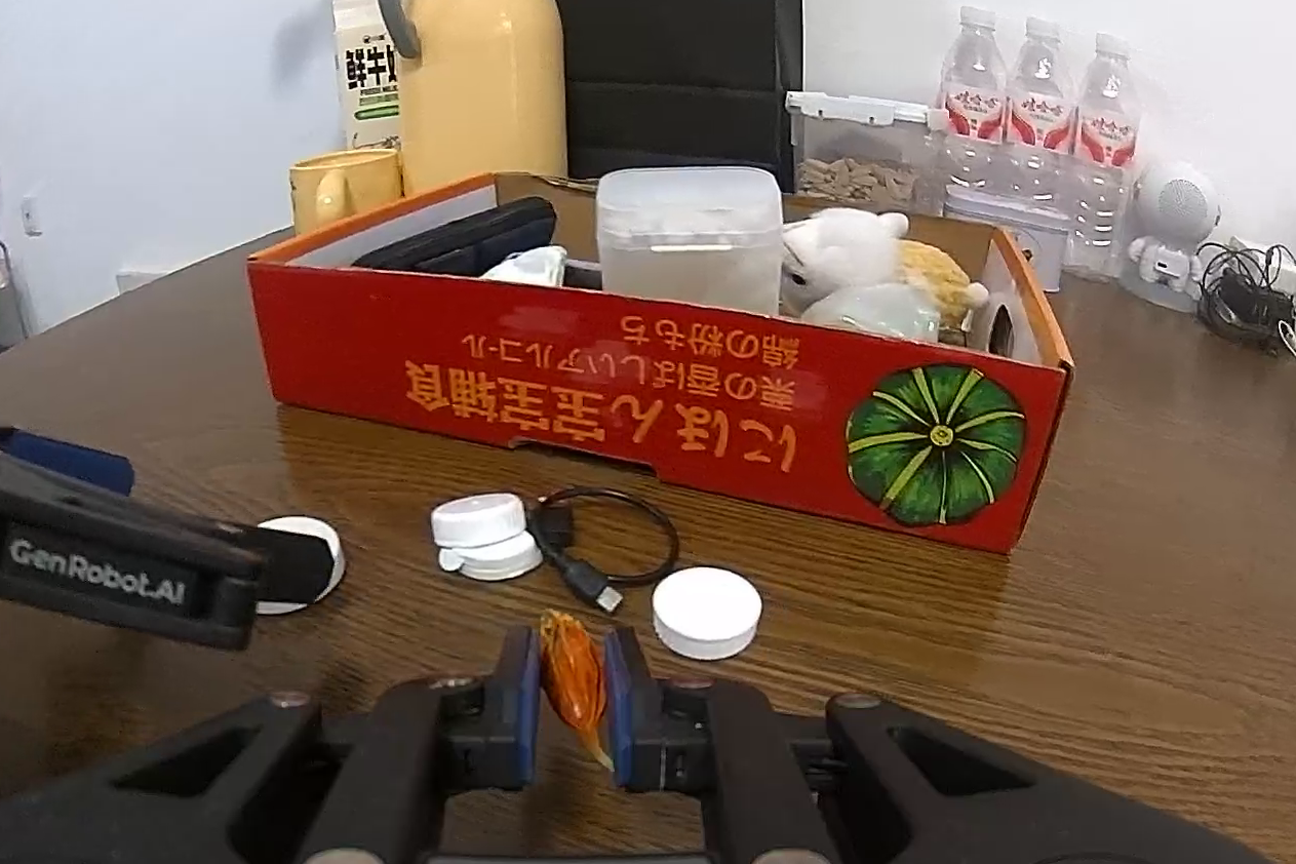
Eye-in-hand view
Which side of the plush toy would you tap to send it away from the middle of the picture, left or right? left
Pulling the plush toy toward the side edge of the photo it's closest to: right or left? right
